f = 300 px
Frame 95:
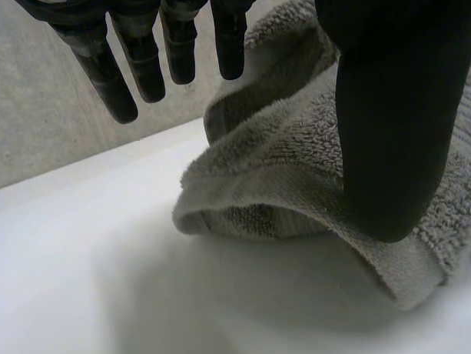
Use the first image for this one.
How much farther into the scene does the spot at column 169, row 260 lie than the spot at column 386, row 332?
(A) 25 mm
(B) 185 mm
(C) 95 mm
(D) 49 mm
C
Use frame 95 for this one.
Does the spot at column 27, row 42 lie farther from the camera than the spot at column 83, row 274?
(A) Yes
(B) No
A
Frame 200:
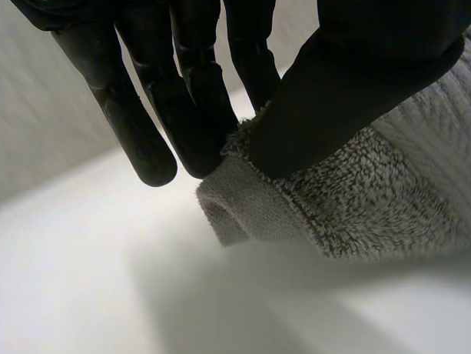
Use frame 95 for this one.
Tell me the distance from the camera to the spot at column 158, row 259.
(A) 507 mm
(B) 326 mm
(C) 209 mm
B
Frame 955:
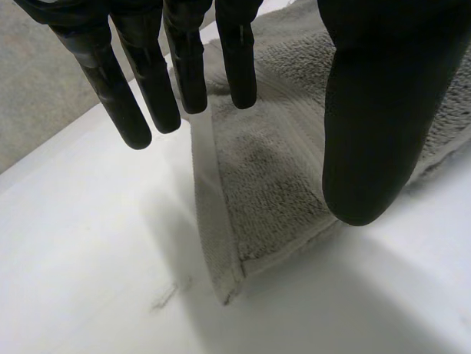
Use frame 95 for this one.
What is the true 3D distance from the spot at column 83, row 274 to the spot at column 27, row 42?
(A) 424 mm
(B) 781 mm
A
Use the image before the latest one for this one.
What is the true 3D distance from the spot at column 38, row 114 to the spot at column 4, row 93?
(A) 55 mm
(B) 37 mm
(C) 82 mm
A
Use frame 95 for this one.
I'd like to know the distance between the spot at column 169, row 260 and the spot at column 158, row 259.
14 mm
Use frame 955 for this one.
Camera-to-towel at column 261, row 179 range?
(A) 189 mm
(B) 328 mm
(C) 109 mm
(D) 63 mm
A
